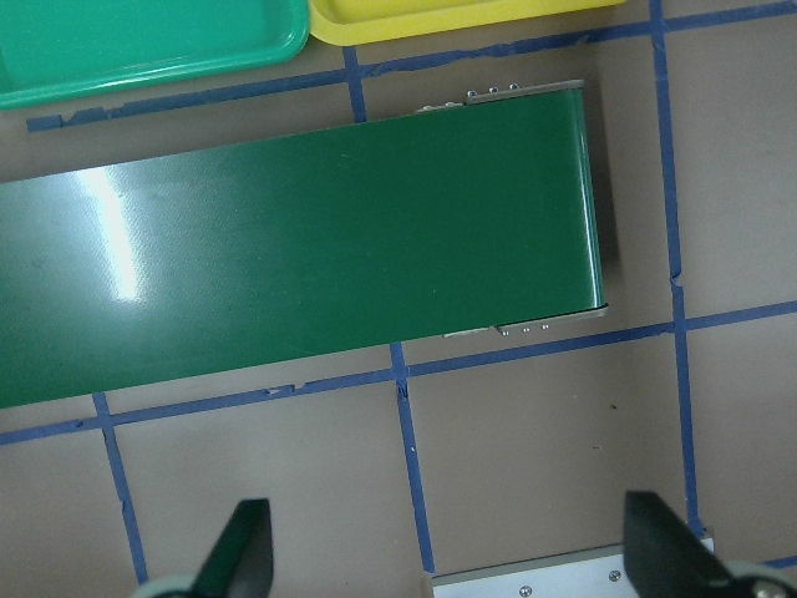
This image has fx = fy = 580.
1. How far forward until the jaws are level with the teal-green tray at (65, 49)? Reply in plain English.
Around 288 mm forward.
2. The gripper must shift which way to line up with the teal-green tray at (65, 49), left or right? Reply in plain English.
I'm going with left.
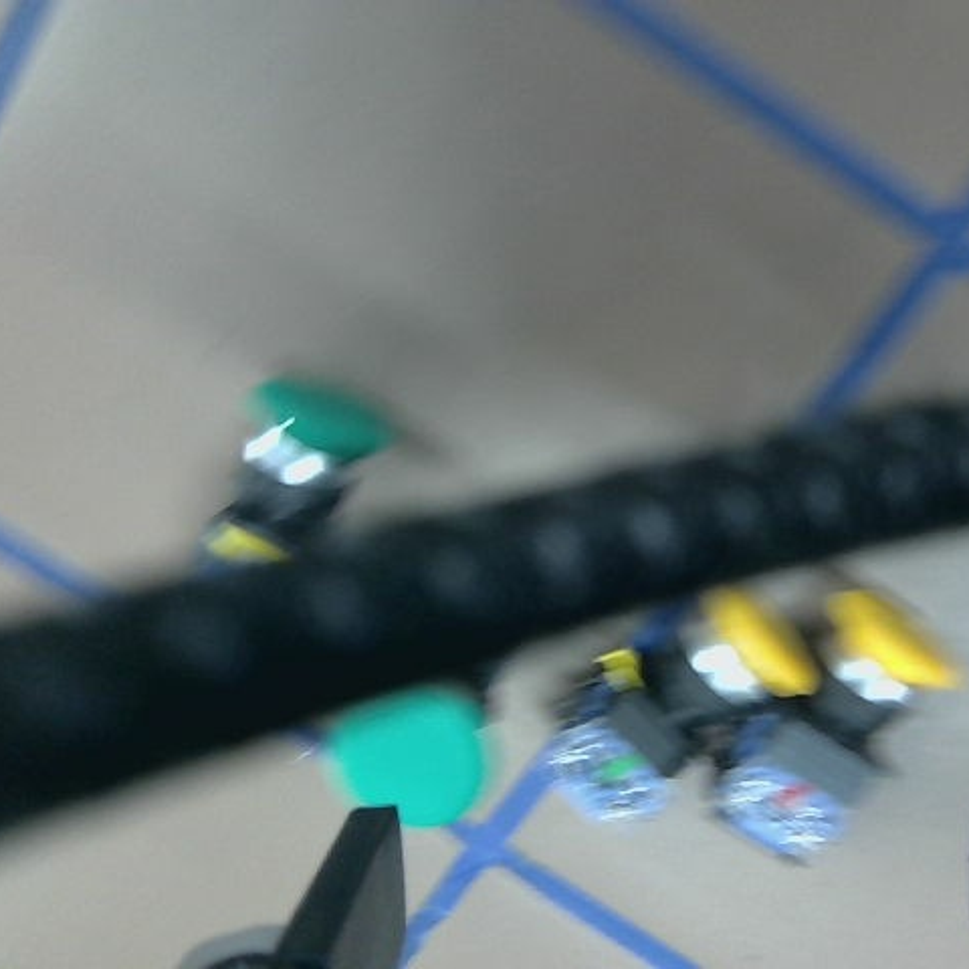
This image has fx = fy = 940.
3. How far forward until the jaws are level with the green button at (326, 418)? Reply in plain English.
Around 88 mm forward.
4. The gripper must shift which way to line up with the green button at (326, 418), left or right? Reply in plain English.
I'm going with left.
